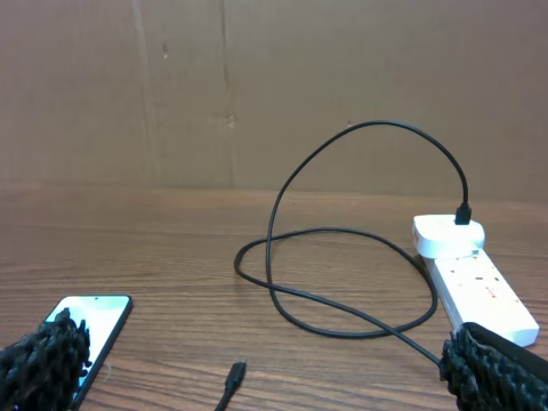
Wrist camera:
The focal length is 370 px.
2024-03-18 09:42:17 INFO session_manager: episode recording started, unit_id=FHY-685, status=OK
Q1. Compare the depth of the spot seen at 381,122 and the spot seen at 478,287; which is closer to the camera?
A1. the spot seen at 478,287

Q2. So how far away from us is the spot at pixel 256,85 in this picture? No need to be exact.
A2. 23 inches

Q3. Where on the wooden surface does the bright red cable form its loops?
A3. The looped cable is black rather than red, and it lies on the wooden surface in front of the wall.

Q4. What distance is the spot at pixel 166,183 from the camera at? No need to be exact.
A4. 26 inches

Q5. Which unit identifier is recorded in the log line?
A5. The recorded unit identifier is FHY-685.

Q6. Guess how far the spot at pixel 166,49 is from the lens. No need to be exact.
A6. 23 inches

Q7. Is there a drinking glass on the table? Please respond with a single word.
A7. No

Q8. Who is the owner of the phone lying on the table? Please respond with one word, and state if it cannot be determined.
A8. Unknown

